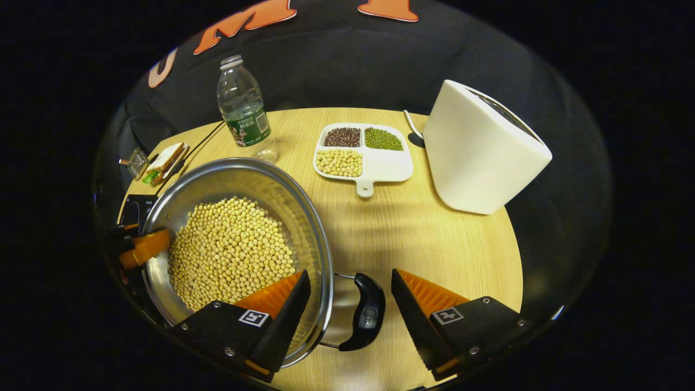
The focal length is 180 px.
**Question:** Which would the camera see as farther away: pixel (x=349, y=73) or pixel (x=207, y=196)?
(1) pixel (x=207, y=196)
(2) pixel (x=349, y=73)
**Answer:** (2) pixel (x=349, y=73)

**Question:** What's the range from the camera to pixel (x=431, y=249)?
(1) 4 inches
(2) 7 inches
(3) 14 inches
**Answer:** (2) 7 inches

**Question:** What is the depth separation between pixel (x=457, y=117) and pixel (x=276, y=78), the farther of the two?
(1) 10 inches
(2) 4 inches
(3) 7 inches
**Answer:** (3) 7 inches

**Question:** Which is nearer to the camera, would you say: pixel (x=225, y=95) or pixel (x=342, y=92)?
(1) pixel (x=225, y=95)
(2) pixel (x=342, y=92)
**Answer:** (1) pixel (x=225, y=95)

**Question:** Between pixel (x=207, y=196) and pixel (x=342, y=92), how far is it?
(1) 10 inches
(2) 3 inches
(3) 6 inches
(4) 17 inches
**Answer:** (4) 17 inches

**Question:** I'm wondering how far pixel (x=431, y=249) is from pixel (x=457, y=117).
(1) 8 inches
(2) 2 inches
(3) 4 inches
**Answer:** (1) 8 inches

